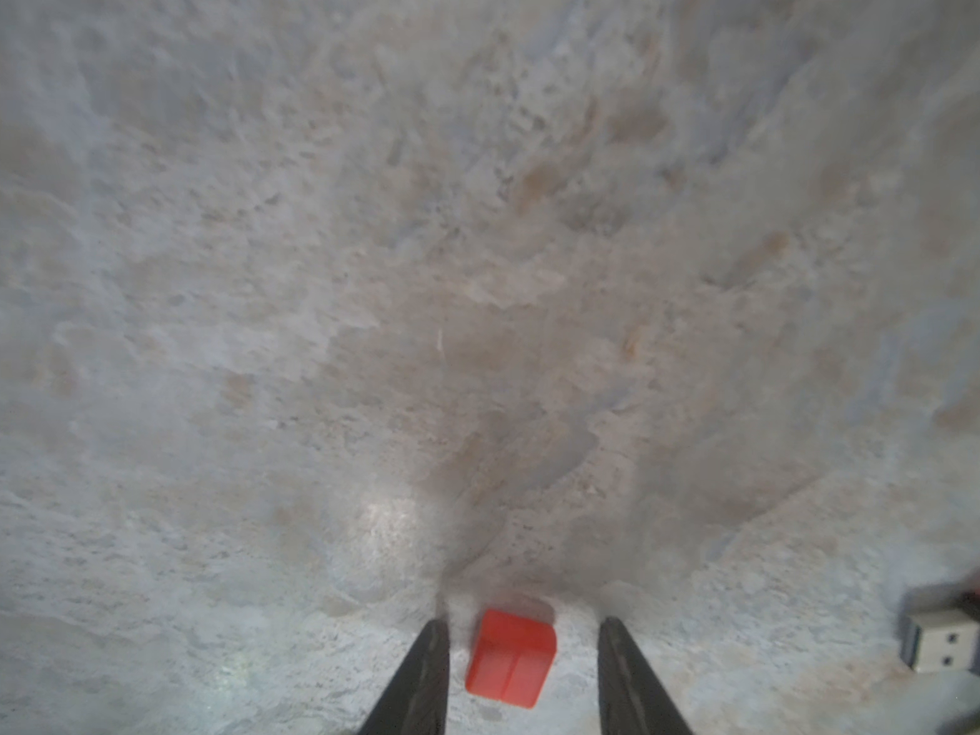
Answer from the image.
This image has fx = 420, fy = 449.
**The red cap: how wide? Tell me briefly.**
Something like 1.8 cm.

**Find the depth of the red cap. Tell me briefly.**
Approximately 9.1 cm.

